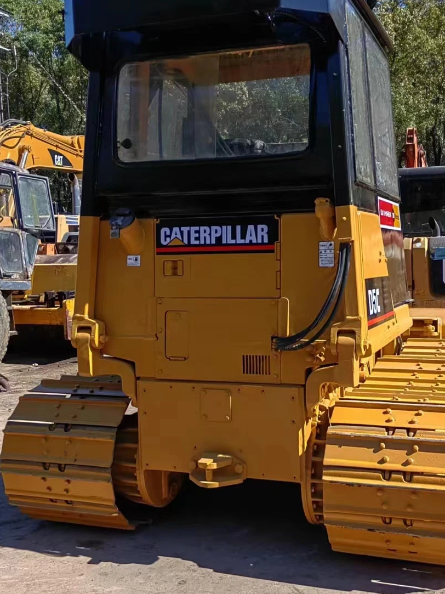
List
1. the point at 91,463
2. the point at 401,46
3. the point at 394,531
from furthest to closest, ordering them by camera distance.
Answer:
the point at 401,46 → the point at 91,463 → the point at 394,531

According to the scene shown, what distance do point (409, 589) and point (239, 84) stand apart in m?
2.71

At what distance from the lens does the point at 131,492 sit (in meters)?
4.41

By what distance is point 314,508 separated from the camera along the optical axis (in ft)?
13.1

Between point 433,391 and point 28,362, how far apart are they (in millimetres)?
8675

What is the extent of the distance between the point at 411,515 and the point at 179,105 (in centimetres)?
244

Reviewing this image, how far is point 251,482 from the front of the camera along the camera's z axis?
5.52 metres

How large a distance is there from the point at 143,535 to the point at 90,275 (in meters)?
1.54

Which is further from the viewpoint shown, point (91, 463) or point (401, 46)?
point (401, 46)

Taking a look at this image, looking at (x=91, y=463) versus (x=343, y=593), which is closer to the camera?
(x=343, y=593)

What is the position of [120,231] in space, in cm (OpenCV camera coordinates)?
(-55, -35, 421)

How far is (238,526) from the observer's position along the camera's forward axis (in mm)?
4581

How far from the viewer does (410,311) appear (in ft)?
20.5

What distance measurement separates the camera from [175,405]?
13.7 feet

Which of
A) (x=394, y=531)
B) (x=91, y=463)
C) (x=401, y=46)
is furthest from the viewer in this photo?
(x=401, y=46)

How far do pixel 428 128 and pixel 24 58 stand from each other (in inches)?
743

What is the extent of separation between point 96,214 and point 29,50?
103 ft

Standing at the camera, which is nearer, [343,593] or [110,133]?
[343,593]

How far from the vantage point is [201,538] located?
14.5ft

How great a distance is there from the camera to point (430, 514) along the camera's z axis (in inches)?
139

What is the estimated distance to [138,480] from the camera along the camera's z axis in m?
4.31

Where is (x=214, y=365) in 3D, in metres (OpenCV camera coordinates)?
(-0.04, 0.36, 4.11)

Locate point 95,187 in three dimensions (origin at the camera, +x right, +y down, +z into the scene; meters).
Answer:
(-0.70, -0.61, 4.35)
